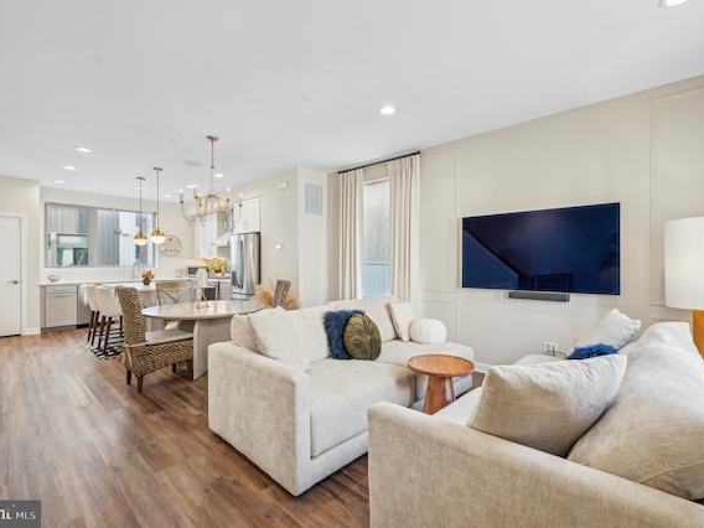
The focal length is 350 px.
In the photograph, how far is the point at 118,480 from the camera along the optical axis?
2.05 m

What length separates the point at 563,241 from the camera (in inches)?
134

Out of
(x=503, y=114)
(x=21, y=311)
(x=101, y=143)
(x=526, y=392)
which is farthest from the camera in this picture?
(x=21, y=311)

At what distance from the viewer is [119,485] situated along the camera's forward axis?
6.59 feet

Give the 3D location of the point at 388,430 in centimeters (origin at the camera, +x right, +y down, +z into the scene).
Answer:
(14, 63, 134)

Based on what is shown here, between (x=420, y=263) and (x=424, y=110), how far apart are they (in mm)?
1876

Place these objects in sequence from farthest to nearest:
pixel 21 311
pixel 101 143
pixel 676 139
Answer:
pixel 21 311
pixel 101 143
pixel 676 139

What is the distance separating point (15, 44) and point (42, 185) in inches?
210

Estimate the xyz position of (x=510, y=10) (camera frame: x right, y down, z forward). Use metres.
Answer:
(0.91, -1.46, 2.03)

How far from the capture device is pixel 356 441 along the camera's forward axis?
86.3 inches

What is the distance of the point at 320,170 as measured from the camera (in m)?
5.52

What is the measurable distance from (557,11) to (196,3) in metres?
2.06

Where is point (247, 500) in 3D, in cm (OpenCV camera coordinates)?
(-56, 126, 188)

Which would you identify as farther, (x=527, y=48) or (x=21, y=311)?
(x=21, y=311)

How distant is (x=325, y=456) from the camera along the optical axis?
6.54ft

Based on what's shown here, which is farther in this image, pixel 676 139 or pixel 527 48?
pixel 676 139

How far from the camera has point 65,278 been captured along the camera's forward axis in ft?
22.4

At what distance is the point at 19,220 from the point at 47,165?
1.56 metres

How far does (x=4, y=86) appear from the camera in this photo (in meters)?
2.84

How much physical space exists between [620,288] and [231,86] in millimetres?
3769

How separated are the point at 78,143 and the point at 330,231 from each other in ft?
11.1

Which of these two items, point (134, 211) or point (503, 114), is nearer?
point (503, 114)

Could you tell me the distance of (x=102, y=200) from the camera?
284 inches
